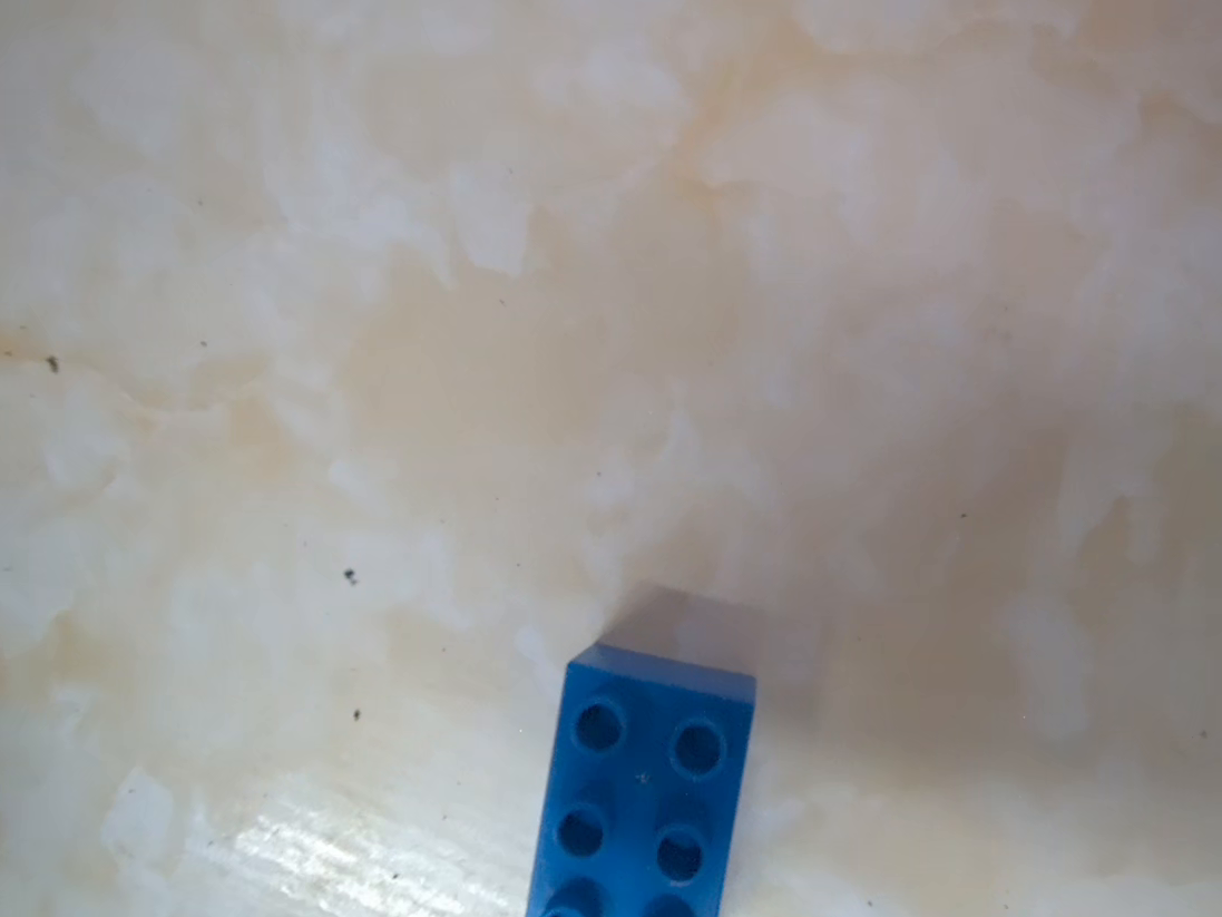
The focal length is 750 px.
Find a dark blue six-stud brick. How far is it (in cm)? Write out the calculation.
Location: (634, 846)
Edge pixels: (544, 803), (732, 835)
Size in pixels = sqrt((732 - 544)^2 + (835 - 803)^2) = 191 px
Actual size: about 3.3 cm
Distance = focal length * actual size / size in pixels = 750 * 3.3 / 191 = 13.0 cm
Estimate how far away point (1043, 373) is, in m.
0.142
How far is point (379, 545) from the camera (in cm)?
15.1
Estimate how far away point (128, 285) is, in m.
0.154
